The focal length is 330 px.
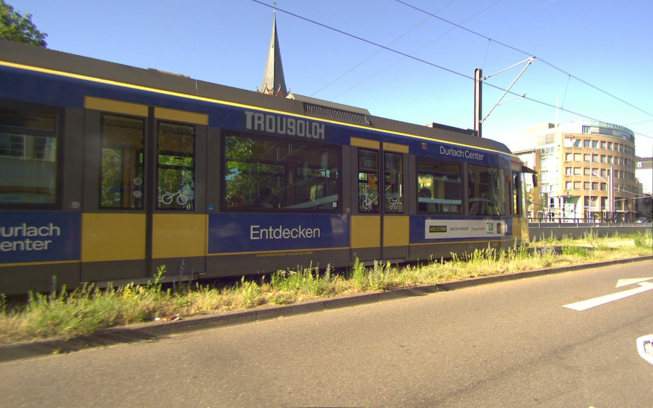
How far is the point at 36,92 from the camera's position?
4127mm

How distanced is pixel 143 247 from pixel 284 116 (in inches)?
116

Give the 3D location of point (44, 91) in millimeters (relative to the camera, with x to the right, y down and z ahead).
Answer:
(-3535, -1377, 4160)

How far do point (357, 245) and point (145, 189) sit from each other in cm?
381

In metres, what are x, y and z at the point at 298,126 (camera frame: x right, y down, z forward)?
(-0.54, -1.38, 6.01)

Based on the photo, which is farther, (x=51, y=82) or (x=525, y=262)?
(x=525, y=262)

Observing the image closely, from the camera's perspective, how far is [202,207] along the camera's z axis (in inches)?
201

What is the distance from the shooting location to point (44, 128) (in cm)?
403

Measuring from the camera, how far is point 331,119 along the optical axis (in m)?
6.39

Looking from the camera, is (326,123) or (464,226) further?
(464,226)

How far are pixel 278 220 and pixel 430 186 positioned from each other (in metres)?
6.66

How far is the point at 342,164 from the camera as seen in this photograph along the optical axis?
9388 millimetres

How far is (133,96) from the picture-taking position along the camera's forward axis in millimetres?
4670

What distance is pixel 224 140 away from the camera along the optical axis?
742 cm

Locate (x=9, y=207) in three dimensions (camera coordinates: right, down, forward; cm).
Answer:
(-380, 2, 398)

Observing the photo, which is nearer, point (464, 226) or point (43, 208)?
point (43, 208)

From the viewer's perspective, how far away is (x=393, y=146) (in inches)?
281

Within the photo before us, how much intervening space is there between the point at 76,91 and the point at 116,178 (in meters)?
1.14

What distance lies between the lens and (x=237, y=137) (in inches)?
299

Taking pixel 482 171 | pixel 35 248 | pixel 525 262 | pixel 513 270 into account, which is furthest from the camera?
pixel 482 171

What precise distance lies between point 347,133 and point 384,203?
1.65 meters

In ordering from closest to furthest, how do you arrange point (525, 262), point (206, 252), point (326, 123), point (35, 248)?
point (35, 248), point (206, 252), point (326, 123), point (525, 262)

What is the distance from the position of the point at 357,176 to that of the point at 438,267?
245 cm
